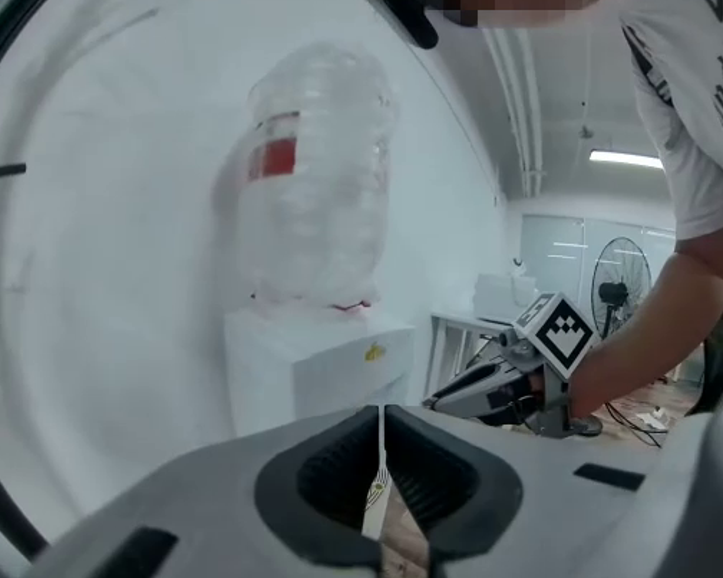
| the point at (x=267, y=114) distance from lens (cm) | 27.8 |
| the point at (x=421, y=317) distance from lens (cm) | 108.7 |
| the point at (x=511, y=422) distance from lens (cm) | 18.0 |
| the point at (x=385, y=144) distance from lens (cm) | 34.1 |
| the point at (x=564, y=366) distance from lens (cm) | 14.1 |
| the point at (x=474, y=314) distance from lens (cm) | 109.5 |
